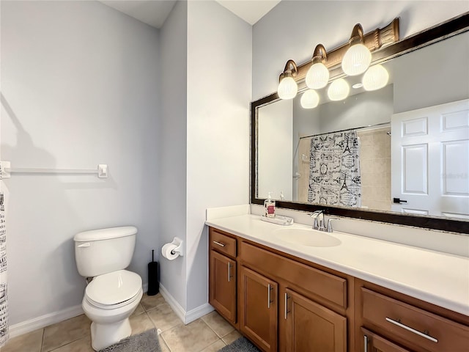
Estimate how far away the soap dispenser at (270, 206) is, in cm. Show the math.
Edges: (269, 192), (269, 217)
Actual size ≈ 20.6 cm
Size in pixels = 217 - 192 = 25 px
Focal length ≈ 210 px
Distance = focal length * actual size / size in pixels = 210 * 20.6 / 25 = 173.0 cm
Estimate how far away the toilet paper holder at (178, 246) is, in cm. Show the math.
Edges: (174, 237), (174, 255)
Actual size ≈ 14.9 cm
Size in pixels = 255 - 237 = 18 px
Distance = focal length * actual size / size in pixels = 210 * 14.9 / 18 = 173.8 cm
